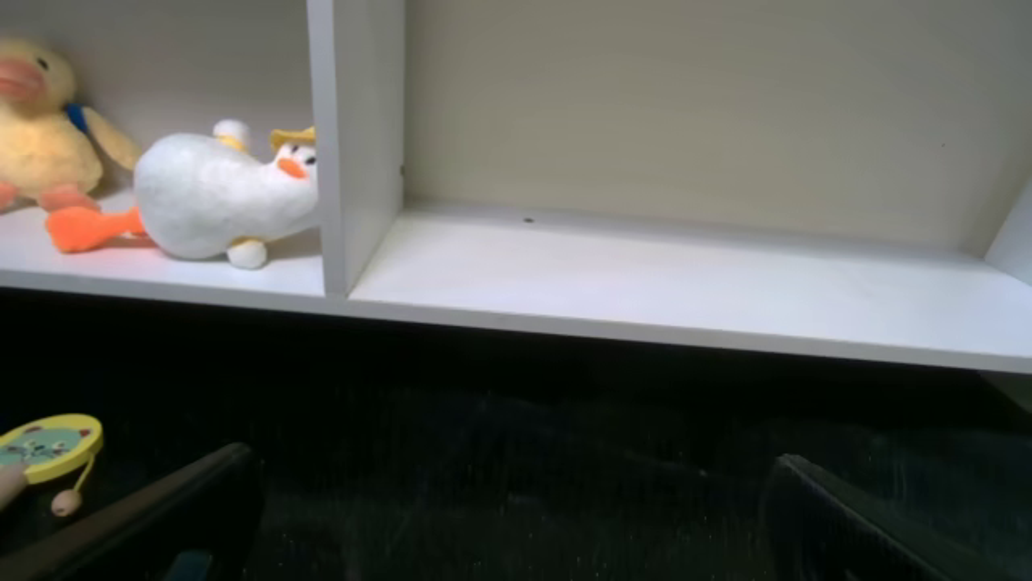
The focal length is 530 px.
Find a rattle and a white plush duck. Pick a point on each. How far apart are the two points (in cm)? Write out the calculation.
Rattle: at (55, 444), depth: about 28.5 cm
White plush duck: at (223, 202), depth: about 30.2 cm
Gap across the image: about 15.8 cm
Depth gap = 30.2 - 28.5 = 1.7 cm
Distance = sqrt(gap across the image^2 + depth gap^2) = sqrt(15.8^2 + 1.7^2) = 15.9 cm
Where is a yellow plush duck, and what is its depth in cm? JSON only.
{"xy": [52, 170], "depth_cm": 36.1}
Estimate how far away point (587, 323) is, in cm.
31.5
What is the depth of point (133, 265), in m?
0.315
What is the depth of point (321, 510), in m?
0.283
